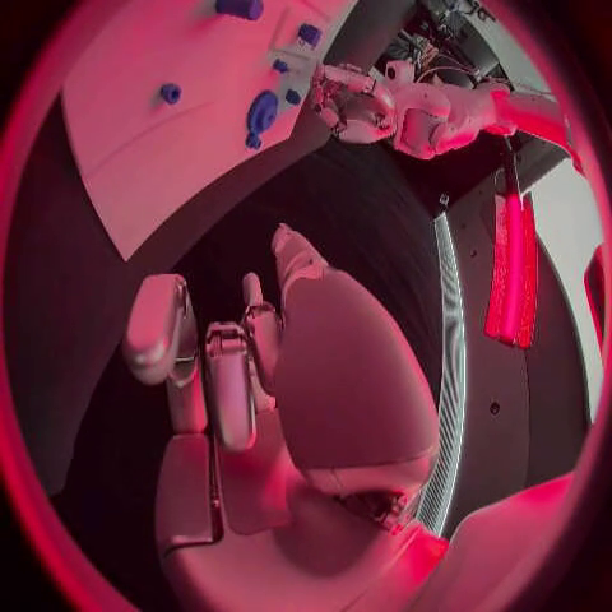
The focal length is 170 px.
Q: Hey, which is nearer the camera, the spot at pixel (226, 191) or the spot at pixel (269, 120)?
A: the spot at pixel (269, 120)
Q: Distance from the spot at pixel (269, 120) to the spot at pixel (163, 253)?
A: 238mm
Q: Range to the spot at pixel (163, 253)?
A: 219mm
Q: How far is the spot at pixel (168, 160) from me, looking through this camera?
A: 126mm
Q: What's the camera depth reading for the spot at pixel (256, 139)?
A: 226mm
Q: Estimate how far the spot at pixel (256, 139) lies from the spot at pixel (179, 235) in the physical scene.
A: 181mm
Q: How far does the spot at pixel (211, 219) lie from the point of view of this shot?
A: 305mm
